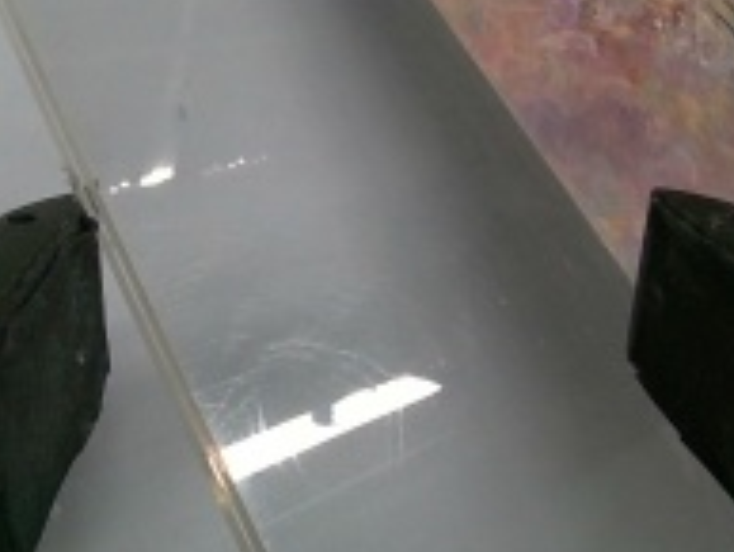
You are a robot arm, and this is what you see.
Q1. i need the depth for the spot at <306, 435>
A. 2.6 inches
B. 5.2 inches
A1. B.

Q2. Work out how far the spot at <416, 333> is from the camera's viewpoint.
A. 8.9 inches
B. 3.8 inches
C. 5.9 inches
D. 2.5 inches
A2. C.

Q3. Compare the depth of the spot at <154, 180> and the spot at <503, 222>. Which is farther?
A. the spot at <154, 180>
B. the spot at <503, 222>
A3. B.

Q4. What distance is the spot at <226, 523> from the camera at?
A. 10.0 inches
B. 21.5 inches
C. 4.7 inches
D. 45.9 inches
A4. C.

Q5. What's the distance from my viewpoint to the spot at <401, 344>?
A. 5.8 inches
B. 9.1 inches
A5. A.

Q6. If you measured straight from the spot at <503, 222> to the spot at <226, 523> with a ruler, what would you get?
A. 4.9 inches
B. 10.9 inches
C. 7.3 inches
D. 3.3 inches
A6. D.

Q7. What's the z-distance of the spot at <583, 500> from the camera?
A. 10.4 inches
B. 5.8 inches
C. 3.2 inches
D. 1.8 inches
A7. B.

